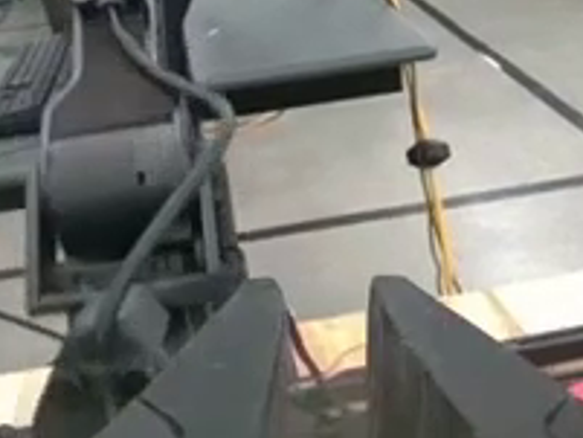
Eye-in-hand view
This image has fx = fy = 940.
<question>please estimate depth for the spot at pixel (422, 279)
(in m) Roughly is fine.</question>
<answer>2.8 metres</answer>
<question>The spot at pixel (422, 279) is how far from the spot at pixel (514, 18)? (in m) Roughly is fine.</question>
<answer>2.7 metres</answer>
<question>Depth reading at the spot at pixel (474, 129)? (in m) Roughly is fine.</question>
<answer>3.7 metres</answer>
